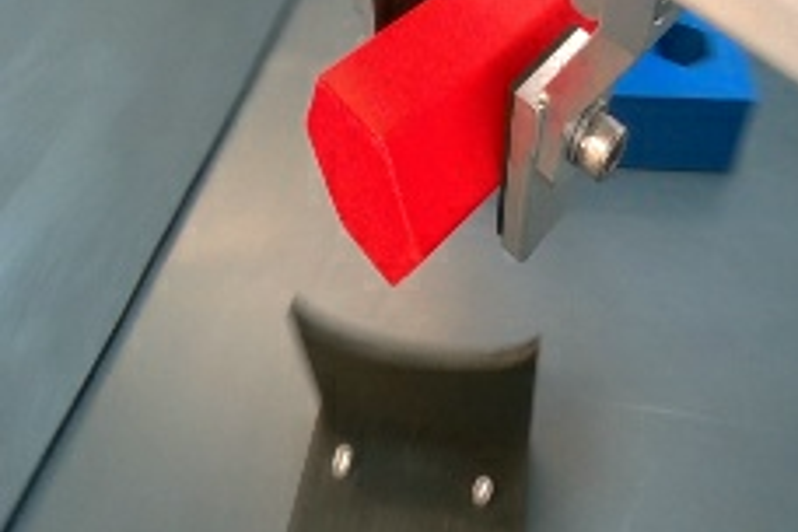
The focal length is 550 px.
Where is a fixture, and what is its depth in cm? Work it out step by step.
Position in the image: (407, 502)
Endpoints: (299, 494), (523, 530)
Apparent size = √((523 − 299)² + (530 − 494)²) = 227 px
Real size ≈ 11.7 cm
Distance from the camera = focal length × real size ÷ apparent size = 550 × 11.7 ÷ 227 = 28.3 cm
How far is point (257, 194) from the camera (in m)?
0.41
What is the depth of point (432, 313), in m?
0.35
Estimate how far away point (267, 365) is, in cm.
33.6
